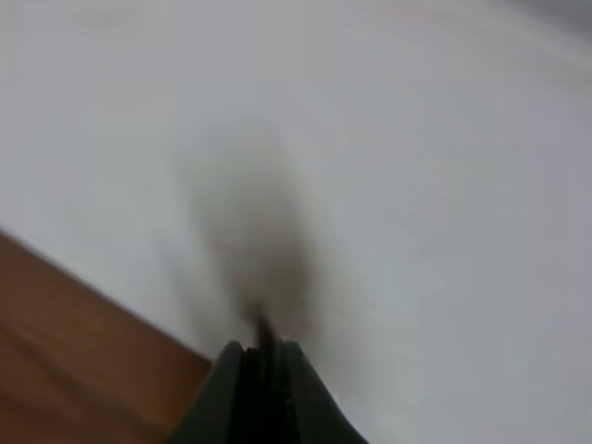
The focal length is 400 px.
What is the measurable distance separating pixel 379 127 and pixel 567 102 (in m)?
0.08

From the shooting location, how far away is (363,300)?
276 mm

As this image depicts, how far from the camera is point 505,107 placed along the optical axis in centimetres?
18.0

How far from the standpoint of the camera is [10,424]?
0.992 ft

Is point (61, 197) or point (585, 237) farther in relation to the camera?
point (61, 197)

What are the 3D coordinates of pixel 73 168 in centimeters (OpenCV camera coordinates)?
(-17.8, -4.3, 30.6)

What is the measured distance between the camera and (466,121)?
188 mm

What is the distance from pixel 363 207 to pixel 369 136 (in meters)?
0.04

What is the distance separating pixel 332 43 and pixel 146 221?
0.20 meters

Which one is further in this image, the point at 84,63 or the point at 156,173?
the point at 156,173

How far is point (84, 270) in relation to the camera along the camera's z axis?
15.38 inches

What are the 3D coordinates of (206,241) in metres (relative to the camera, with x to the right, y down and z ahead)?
(-0.068, 0.014, 0.298)

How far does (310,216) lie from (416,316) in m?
0.10

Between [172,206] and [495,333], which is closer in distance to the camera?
[495,333]

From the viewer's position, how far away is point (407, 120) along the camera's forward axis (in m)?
0.20

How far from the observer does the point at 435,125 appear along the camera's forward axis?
0.635 ft

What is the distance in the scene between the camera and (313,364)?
1.113 ft

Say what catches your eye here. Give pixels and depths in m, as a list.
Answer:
- white wall [421, 148]: 0.203 m
